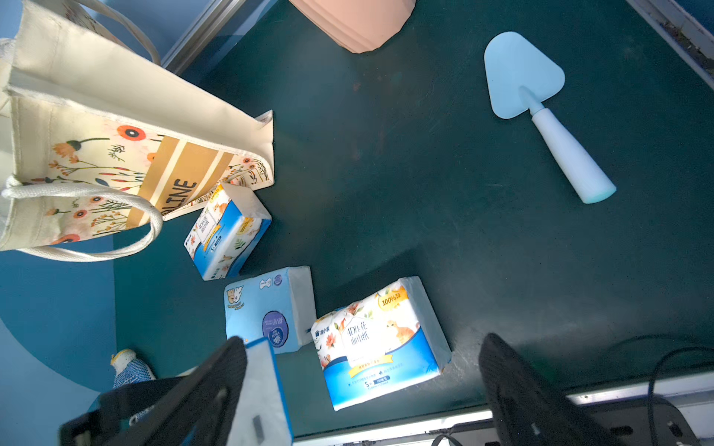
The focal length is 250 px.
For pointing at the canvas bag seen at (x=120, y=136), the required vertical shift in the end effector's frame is up.
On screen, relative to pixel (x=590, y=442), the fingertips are higher.
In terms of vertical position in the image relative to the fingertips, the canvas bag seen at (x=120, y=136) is further up.
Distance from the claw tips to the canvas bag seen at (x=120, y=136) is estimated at 38.7 centimeters.
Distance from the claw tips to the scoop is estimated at 33.1 centimeters.
